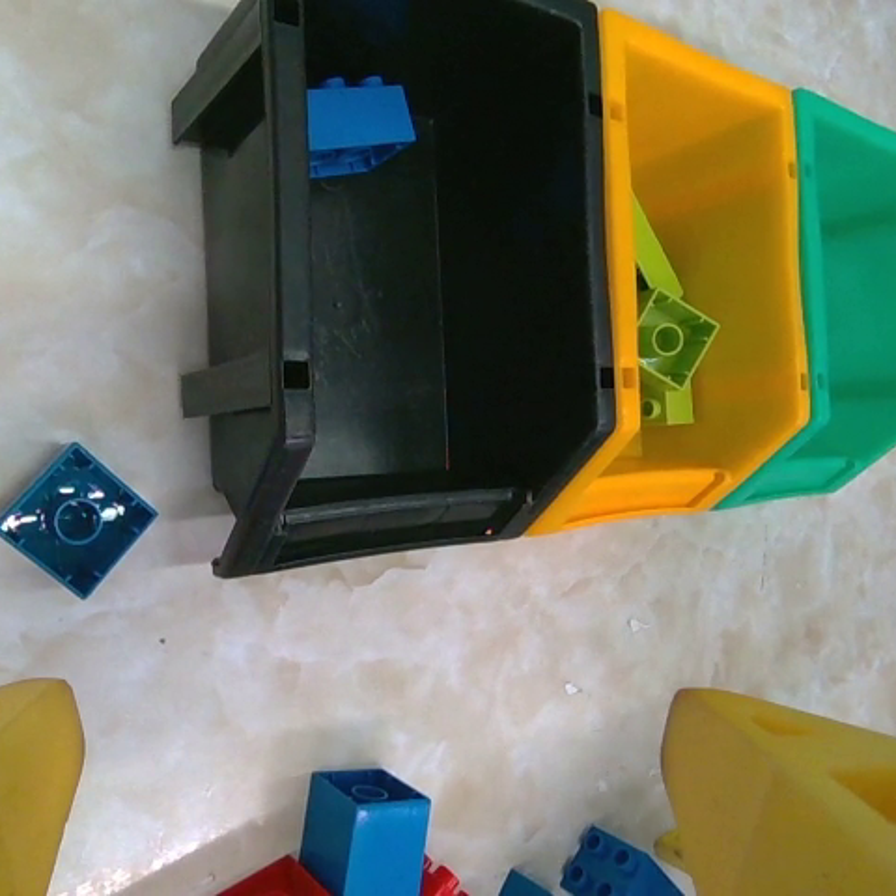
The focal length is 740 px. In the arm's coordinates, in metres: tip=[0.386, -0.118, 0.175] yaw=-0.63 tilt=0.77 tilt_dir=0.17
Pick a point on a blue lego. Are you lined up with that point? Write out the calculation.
Blue lego: pixel (77, 518)
Spot straight below the gripper: (82, 592)
Gap right in the picture ≈ -0.007 m
Gap up in the picture ≈ 0.023 m
Picture right, in the arm's axes = (cos(yaw), sin(yaw)) = (cos(-0.63), sin(-0.63)) = (0.808, -0.589)
Picture up, in the arm's axes = (-sin(yaw), cos(yaw)) = (0.589, 0.808)
Move = gap right × picture right + gap up × picture up = -0.007 × (0.808, -0.589) + 0.023 × (0.589, 0.808) = (0.008, 0.023) m
New position = tip + move = (0.386, -0.118) + (0.008, 0.023) = (0.394, -0.095) m
Distance to move = √(0.008² + 0.023²) = 0.024 m
Lined up (within 0.02 m)? 0.024 ≥ 0.02, so no
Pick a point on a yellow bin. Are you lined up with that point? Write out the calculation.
Yellow bin: pixel (697, 129)
Spot straight below the gripper: (82, 592)
Gap right in the picture ≈ 0.220 m
Gap up in the picture ≈ 0.184 m
Picture right, in the arm's axes = (cos(yaw), sin(yaw)) = (cos(-0.63), sin(-0.63)) = (0.808, -0.589)
Picture up, in the arm's axes = (-sin(yaw), cos(yaw)) = (0.589, 0.808)
Move = gap right × picture right + gap up × picture up = 0.220 × (0.808, -0.589) + 0.184 × (0.589, 0.808) = (0.286, 0.019) m
New position = tip + move = (0.386, -0.118) + (0.286, 0.019) = (0.672, -0.099) m
Distance to move = √(0.286² + 0.019²) = 0.287 m
Lined up (within 0.02 m)? 0.287 ≥ 0.02, so no
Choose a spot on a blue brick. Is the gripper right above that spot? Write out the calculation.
Blue brick: pixel (361, 126)
Spot straight below the gripper: (82, 592)
Gap right in the picture ≈ 0.073 m
Gap up in the picture ≈ 0.152 m
Picture right, in the arm's axes = (cos(yaw), sin(yaw)) = (cos(-0.63), sin(-0.63)) = (0.808, -0.589)
Picture up, in the arm's axes = (-sin(yaw), cos(yaw)) = (0.589, 0.808)
Move = gap right × picture right + gap up × picture up = 0.073 × (0.808, -0.589) + 0.152 × (0.589, 0.808) = (0.149, 0.080) m
New position = tip + move = (0.386, -0.118) + (0.149, 0.080) = (0.535, -0.038) m
Distance to move = √(0.149² + 0.080²) = 0.169 m
Lined up (within 0.02 m)? 0.169 ≥ 0.02, so no
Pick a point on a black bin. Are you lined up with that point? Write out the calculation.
Black bin: pixel (406, 391)
Spot straight below the gripper: (82, 592)
Gap right in the picture ≈ 0.117 m
Gap up in the picture ≈ 0.073 m
Picture right, in the arm's axes = (cos(yaw), sin(yaw)) = (cos(-0.63), sin(-0.63)) = (0.808, -0.589)
Picture up, in the arm's axes = (-sin(yaw), cos(yaw)) = (0.589, 0.808)
Move = gap right × picture right + gap up × picture up = 0.117 × (0.808, -0.589) + 0.073 × (0.589, 0.808) = (0.138, -0.010) m
New position = tip + move = (0.386, -0.118) + (0.138, -0.010) = (0.524, -0.128) m
Distance to move = √(0.138² + (-0.010)²) = 0.138 m
Lined up (within 0.02 m)? 0.138 ≥ 0.02, so no
